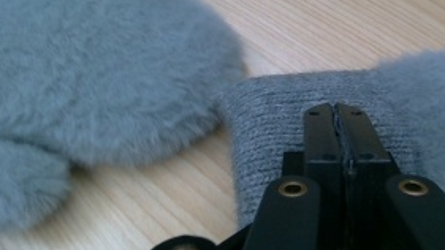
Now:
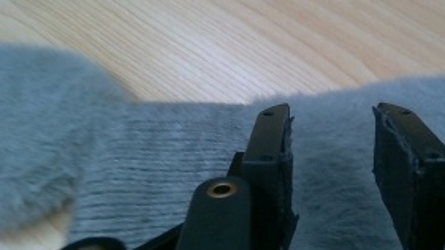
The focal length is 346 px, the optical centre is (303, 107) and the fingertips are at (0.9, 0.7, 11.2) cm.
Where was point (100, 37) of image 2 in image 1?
out of view
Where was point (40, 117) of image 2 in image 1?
[171, 54]
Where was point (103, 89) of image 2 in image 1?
[224, 30]
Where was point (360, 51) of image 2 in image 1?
out of view
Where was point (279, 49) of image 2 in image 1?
out of view
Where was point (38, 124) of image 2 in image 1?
[170, 60]
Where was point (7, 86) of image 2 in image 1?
[137, 21]
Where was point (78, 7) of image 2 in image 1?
out of view
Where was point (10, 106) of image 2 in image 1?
[142, 42]
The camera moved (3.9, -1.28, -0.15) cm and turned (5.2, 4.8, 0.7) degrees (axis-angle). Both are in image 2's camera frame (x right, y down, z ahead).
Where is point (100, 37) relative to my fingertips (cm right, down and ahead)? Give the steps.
Same point in image 1: out of view, so can't triangulate
Depth: about 19.1 cm
Right of the camera = (x - centre x) * depth / focal length = (100 - 303) * 19.1 / 346 = -11.2 cm
Down from the camera = (y - centre y) * depth / focal length = (37 - 107) * 19.1 / 346 = -3.9 cm
Offset = (right, down, depth) - fingertips = (-11.2, -3.9, 19.1) - (0.9, 0.7, 11.2) = (-12.1, -4.6, 7.9) cm
If I closed now, would that point be between the fingertips? no
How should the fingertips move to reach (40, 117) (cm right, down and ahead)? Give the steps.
Same point in image 1: (171, 54)
Lens distortion: small
Corrected for the turn = (171, 54) rotated by (-5.2, -4.8, -0.7) degrees = (138, 86)
Disparity in x = 138 - 40 = 98 px
Pixels from centre = 138 - 303 = -165 px
Depth = (focal length * move right - pixels from centre * move ahead) / disparity = (346 * 3.9 - (-165) * (-0.15)) / 98 = (1349.4 - 24.75) / 98 = 1324.65 / 98 = 13.5 cm
Right of the camera: about -10.4 cm
Down from the camera: about 0.4 cm
Offset = (right, down, depth) - fingertips = (-10.4, 0.4, 13.5) - (0.9, 0.7, 11.2) = (-11.3, -0.3, 2.3) cm
If I closed now, would that point be between the fingertips? no
